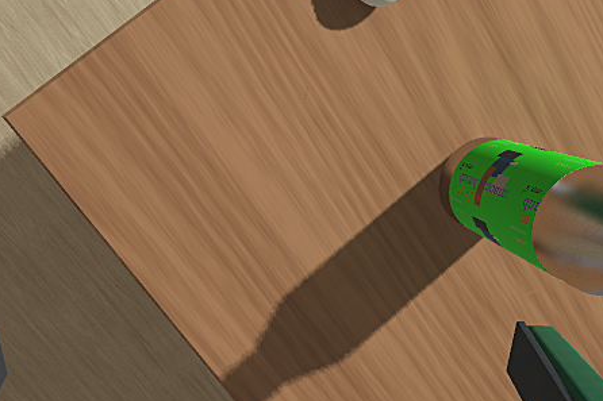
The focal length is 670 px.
remaining fingertip advance to the bottle? [cm] Answer: about 14.9 cm
Fingertips: closer than 13 cm to pixel column 372, row 226? Answer: no
How much space is there between your fingertips and pixel column 215, row 150? [cm] Answer: about 27.2 cm
Is the bottle on the gripper's right or left side? Answer: right
